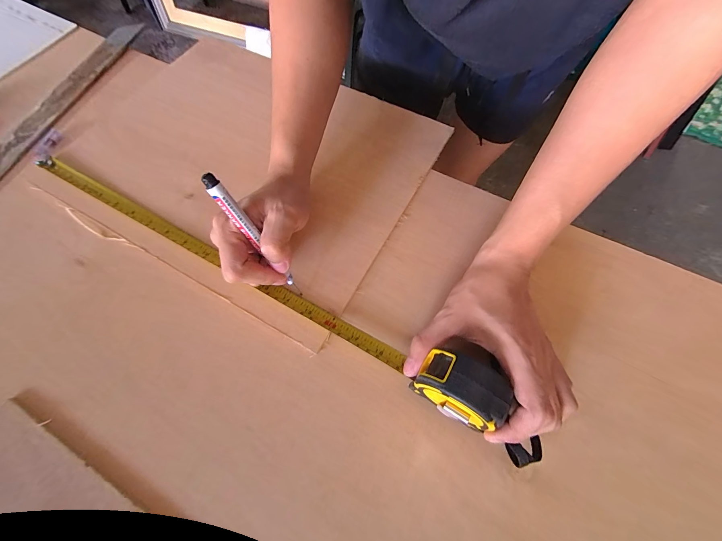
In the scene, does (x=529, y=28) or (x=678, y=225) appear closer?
(x=529, y=28)

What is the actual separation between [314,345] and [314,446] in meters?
0.081

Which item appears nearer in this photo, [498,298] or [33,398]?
[498,298]

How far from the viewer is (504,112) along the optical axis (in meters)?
0.500

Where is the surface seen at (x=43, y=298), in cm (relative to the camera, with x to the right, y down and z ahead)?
(-31.7, 2.8, 30.8)

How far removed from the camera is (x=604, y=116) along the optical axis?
0.229 meters

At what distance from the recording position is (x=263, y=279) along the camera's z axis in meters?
0.253

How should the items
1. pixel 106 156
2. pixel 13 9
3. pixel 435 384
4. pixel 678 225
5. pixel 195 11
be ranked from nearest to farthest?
1. pixel 435 384
2. pixel 106 156
3. pixel 13 9
4. pixel 678 225
5. pixel 195 11

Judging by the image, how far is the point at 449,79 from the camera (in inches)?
17.72

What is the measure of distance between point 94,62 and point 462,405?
642mm

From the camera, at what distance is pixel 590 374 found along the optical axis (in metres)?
0.272

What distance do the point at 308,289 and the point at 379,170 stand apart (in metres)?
0.165

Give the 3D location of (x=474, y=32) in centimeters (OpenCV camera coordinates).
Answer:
(10.7, -22.3, 28.9)

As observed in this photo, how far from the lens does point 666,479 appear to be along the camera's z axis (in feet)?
0.784

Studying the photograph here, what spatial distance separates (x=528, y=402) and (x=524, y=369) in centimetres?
2.1

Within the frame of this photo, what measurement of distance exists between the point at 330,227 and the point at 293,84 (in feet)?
0.468

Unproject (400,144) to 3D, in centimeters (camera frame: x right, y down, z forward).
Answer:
(4.8, -15.5, 38.0)

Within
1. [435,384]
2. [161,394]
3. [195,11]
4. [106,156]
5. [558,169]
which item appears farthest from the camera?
[195,11]

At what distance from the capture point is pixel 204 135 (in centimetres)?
38.9

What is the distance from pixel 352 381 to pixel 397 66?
0.456 m

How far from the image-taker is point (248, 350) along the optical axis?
281 millimetres

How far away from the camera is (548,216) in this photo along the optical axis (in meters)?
0.248

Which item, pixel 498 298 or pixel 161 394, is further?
pixel 161 394
